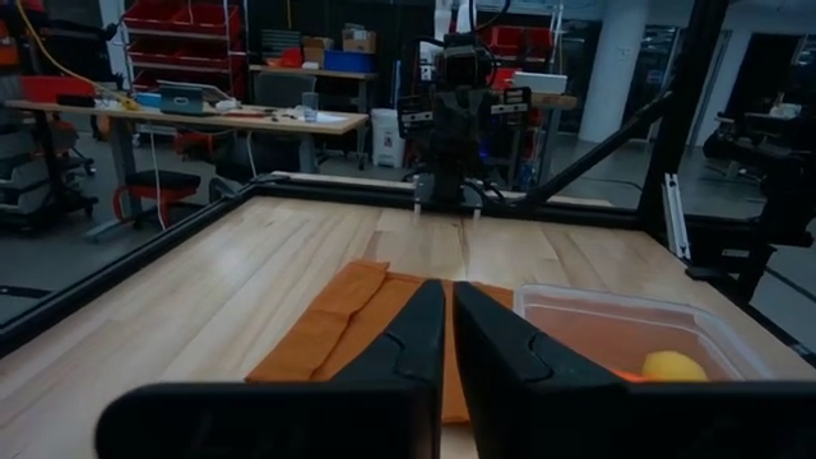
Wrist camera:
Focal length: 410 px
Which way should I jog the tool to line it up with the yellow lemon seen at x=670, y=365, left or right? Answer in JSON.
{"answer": "right"}

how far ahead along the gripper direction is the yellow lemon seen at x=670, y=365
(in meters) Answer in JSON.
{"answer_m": 0.163}

